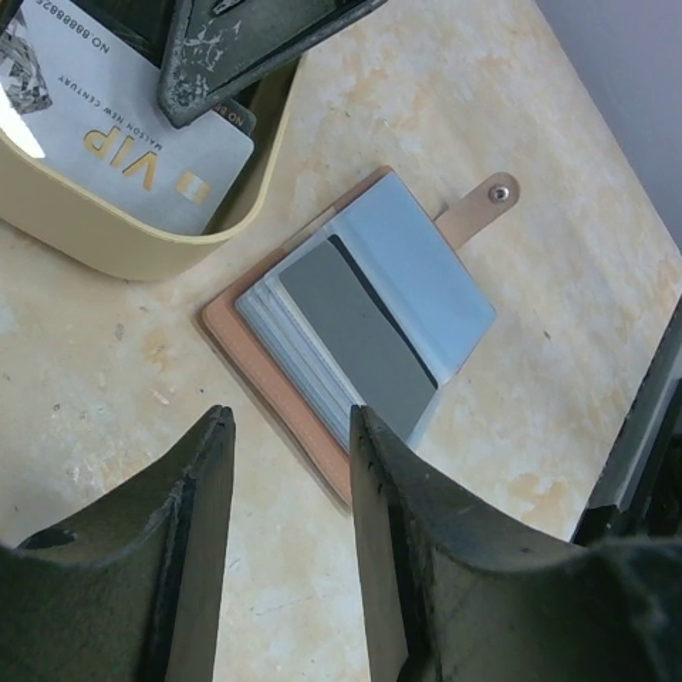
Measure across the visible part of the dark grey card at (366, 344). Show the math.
Real span ≈ 8.4 cm
Opposite edges: (306, 255), (417, 419)
Span in pixels = sqrt((417 - 306)^2 + (419 - 255)^2) = 198 px
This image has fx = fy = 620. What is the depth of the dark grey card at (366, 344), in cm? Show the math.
Distance = focal length * real span / span in pixels = 620 * 8.4 / 198 = 26.3 cm
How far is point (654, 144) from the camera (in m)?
0.607
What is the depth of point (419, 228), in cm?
31.7
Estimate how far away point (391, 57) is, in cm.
37.3
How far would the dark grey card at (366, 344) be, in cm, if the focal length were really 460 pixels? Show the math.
Distance = focal length * real span / span in pixels = 460 * 8.4 / 198 = 19.5 cm
